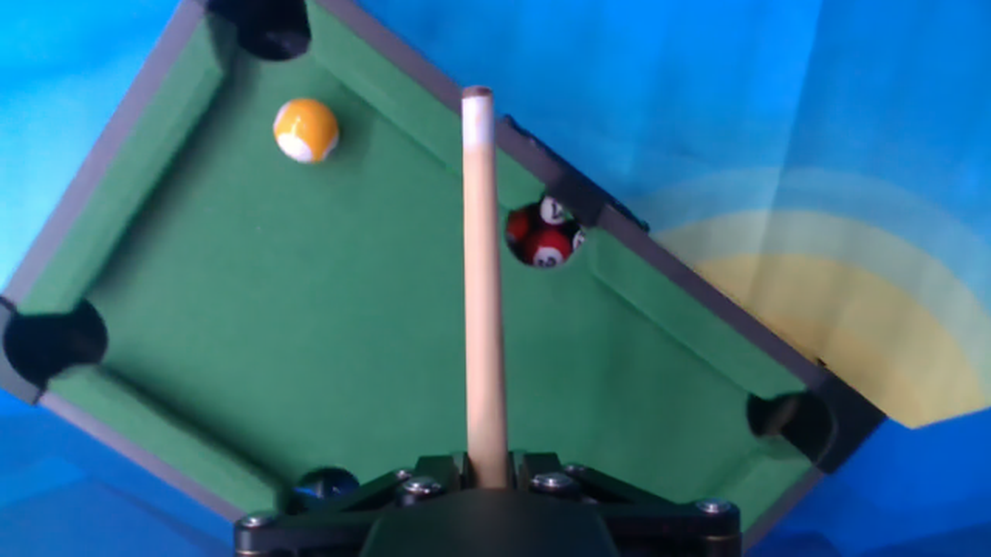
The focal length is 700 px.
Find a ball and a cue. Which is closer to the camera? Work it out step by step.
Ball: pixel (307, 132), depth ≈ 28.3 cm
Cue: pixel (483, 288), depth ≈ 17.7 cm
Depths: 17.7 < 28.3
Closer: cue
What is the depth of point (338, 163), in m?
0.308
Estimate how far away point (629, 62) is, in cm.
35.2
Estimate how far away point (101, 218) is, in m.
0.299
